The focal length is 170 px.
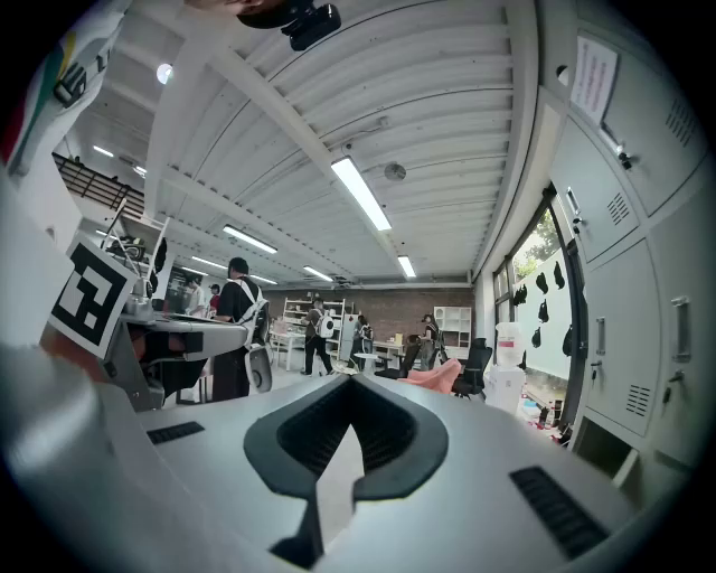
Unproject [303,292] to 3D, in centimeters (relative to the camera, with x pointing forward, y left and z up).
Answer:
(515.1, 152.3, -3.5)

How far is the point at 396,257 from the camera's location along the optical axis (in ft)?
11.37

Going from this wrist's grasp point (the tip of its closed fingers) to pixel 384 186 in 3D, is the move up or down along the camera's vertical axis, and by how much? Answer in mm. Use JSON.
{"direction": "up", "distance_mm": 1406}

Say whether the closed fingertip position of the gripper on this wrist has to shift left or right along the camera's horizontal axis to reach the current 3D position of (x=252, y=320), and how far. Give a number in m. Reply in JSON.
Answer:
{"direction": "left", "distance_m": 0.885}

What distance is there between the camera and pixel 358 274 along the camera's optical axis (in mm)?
5205

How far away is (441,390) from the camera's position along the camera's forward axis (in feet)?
5.28

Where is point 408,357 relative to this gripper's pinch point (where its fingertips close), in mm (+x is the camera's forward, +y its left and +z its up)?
(2353, -879, -972)

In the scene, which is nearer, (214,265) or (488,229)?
(488,229)

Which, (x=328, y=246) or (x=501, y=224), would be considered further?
(x=328, y=246)

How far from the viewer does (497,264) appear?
2.86m

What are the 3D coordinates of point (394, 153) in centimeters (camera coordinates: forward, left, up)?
(146.9, -43.9, 145.2)

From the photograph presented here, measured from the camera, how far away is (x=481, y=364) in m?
1.97

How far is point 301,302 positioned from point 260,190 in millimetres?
3178

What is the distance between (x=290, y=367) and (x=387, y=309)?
3.03 metres

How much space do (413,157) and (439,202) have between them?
823 millimetres

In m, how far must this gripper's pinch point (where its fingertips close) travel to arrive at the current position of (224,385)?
1.89

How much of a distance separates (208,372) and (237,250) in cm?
379.5

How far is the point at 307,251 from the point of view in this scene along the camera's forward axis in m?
3.92

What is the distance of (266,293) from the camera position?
18.118ft

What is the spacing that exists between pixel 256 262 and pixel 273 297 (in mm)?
1337

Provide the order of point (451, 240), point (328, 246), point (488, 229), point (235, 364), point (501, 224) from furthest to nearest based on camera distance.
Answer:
point (328, 246)
point (451, 240)
point (488, 229)
point (501, 224)
point (235, 364)

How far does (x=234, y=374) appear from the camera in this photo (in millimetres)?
1294

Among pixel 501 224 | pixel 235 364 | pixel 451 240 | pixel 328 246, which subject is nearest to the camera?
pixel 235 364

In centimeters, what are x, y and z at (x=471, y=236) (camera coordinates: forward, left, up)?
(265.7, -218.2, 100.9)

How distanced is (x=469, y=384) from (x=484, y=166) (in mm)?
2738

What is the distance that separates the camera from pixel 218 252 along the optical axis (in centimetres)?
414.2

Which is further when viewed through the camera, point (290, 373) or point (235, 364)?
point (290, 373)
